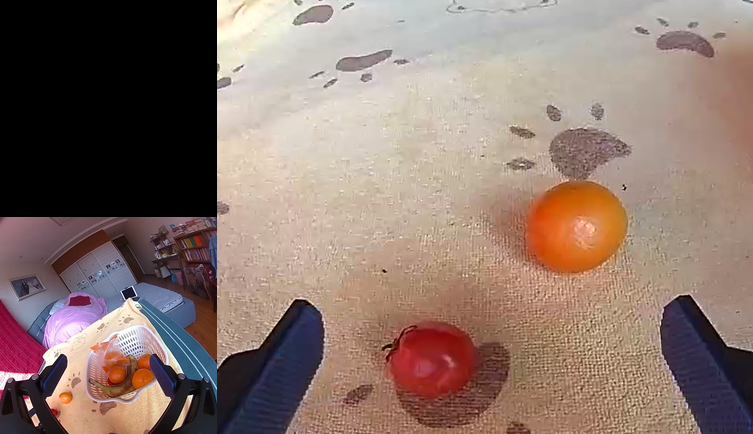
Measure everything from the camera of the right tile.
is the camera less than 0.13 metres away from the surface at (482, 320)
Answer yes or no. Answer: no
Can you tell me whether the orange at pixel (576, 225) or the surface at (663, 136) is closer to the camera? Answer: Going with the orange at pixel (576, 225).
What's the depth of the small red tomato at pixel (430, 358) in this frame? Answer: The small red tomato at pixel (430, 358) sits about 157 millimetres away.
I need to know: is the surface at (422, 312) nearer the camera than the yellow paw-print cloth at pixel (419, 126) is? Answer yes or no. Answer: yes
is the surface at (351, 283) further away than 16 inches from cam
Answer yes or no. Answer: no
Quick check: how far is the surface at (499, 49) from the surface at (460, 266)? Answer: They're about 184 millimetres apart.
